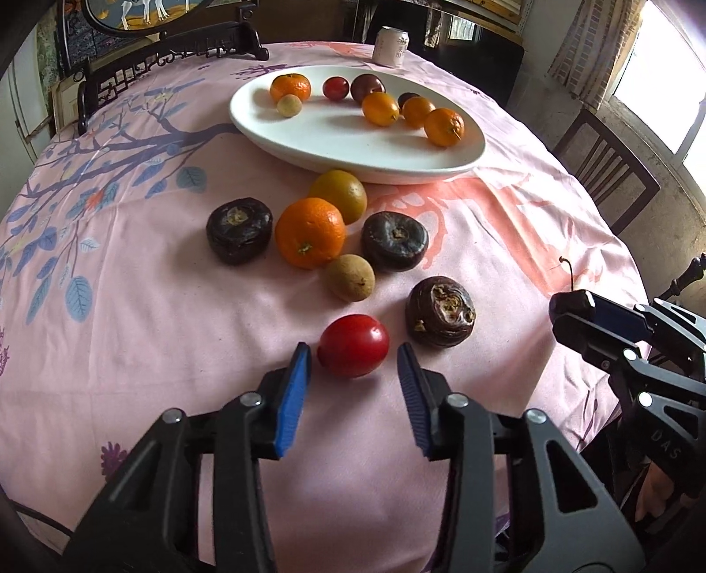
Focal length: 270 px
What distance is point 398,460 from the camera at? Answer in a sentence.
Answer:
The depth is 106 mm.
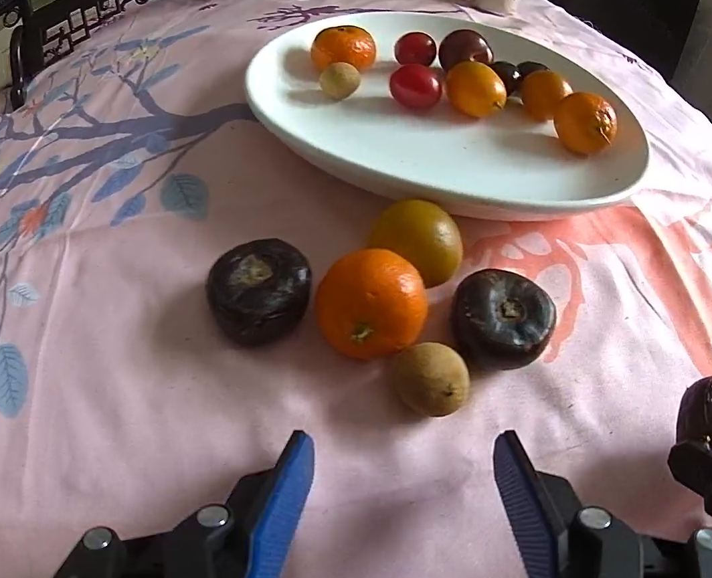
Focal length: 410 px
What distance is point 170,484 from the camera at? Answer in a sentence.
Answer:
The depth is 120 mm.
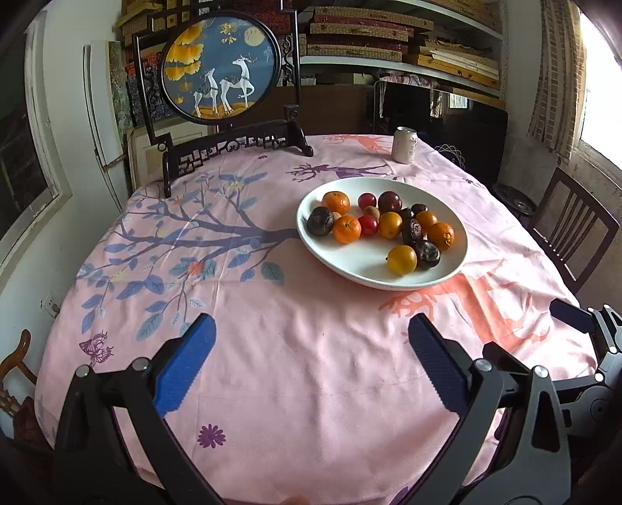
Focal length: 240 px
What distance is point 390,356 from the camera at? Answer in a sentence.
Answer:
The depth is 213 mm.
